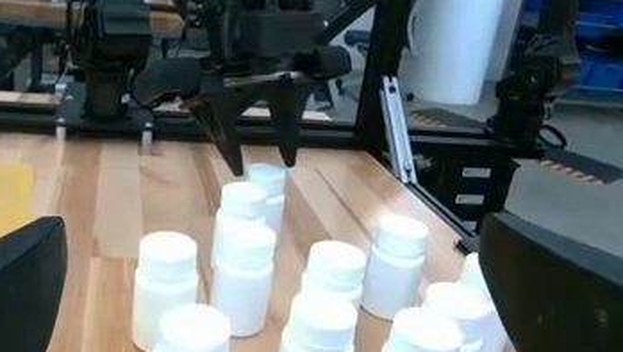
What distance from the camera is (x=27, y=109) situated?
2.366 ft

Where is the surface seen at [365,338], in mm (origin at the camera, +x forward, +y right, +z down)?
(425, 36, 114)

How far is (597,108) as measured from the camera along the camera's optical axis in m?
4.754

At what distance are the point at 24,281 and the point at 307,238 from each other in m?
0.474

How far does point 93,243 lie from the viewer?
47.4 cm

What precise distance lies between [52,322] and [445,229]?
0.559 m

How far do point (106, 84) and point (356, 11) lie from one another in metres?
0.337

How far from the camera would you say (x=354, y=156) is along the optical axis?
0.798 metres

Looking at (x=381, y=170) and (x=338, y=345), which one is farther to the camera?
(x=381, y=170)

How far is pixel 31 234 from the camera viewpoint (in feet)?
0.297

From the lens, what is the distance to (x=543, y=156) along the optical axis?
902mm

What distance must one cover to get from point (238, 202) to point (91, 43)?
377 millimetres

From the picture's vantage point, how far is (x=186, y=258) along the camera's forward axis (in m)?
0.349

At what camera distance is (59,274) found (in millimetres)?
98

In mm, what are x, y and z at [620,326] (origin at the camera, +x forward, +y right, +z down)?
(81, 39, 19)

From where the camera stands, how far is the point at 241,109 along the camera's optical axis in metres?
0.483

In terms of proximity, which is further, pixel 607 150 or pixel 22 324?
pixel 607 150

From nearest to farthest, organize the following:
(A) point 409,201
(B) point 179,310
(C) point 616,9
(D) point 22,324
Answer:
(D) point 22,324, (B) point 179,310, (A) point 409,201, (C) point 616,9

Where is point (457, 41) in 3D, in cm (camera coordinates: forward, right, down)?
(400.1, 96.3, -90.2)

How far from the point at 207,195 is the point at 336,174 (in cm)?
18.8

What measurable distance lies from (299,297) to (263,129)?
48.1 centimetres

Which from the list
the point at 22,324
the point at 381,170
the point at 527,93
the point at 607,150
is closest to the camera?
the point at 22,324
